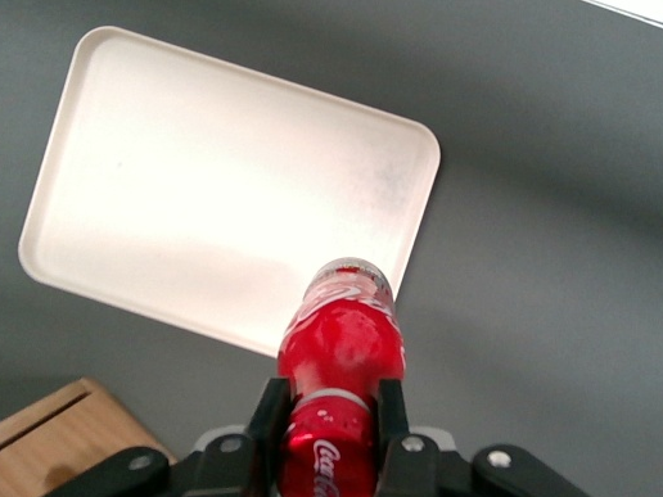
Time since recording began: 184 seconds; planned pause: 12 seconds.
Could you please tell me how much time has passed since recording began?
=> 184 seconds
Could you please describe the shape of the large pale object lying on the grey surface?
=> It is a rectangle with rounded corners.
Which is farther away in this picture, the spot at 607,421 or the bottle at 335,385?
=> the spot at 607,421
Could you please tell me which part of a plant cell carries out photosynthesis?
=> Photosynthesis takes place in the chloroplasts.
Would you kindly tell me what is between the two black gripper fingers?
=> A red Coca-Cola bottle is between the gripper fingers.
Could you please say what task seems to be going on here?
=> Moving a drink over a tray
